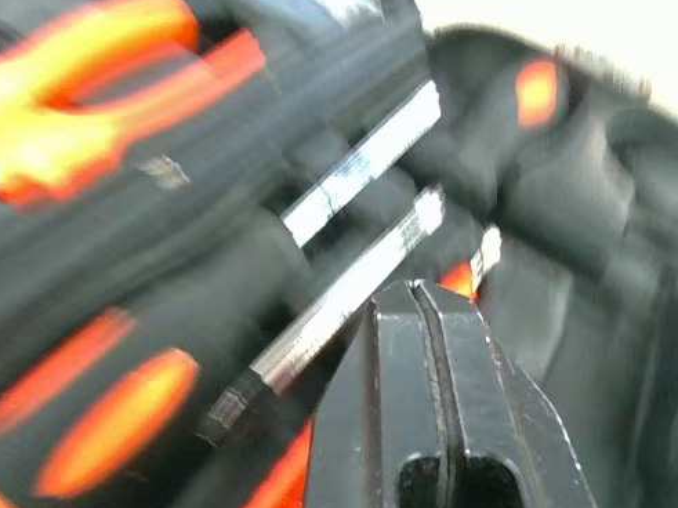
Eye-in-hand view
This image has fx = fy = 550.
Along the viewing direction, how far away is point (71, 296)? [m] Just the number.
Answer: 0.096
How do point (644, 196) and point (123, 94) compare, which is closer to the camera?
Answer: point (123, 94)
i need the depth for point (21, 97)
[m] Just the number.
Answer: 0.129
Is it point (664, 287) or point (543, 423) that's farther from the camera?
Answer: point (664, 287)
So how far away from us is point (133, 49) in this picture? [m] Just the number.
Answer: 0.151
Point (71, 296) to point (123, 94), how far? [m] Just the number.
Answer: 0.064
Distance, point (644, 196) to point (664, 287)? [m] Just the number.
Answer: 0.042
